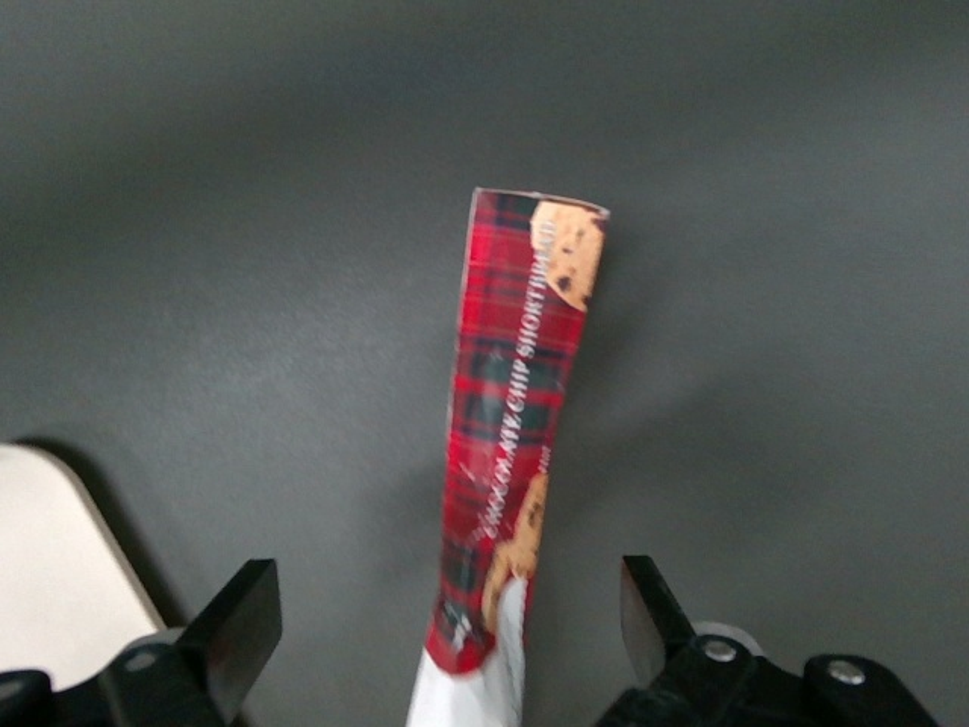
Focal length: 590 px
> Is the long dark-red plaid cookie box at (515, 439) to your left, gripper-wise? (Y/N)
N
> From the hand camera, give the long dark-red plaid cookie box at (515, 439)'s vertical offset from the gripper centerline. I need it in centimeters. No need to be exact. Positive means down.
-3
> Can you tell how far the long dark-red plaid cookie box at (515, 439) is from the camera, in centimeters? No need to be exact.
17
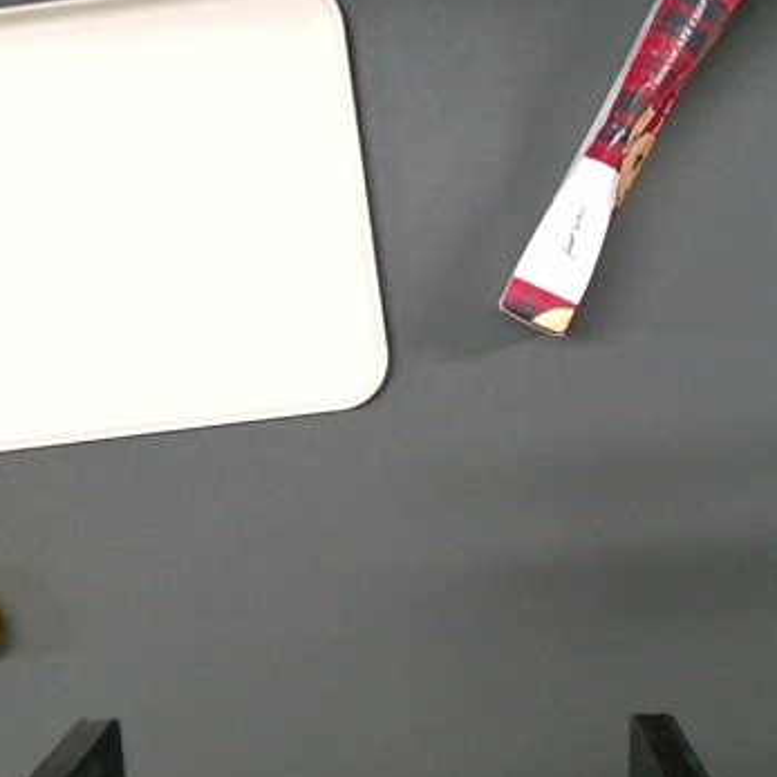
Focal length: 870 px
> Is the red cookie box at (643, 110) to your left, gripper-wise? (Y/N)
N
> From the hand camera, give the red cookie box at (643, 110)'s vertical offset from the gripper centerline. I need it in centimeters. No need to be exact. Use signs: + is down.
-17
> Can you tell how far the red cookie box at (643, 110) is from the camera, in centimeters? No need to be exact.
45
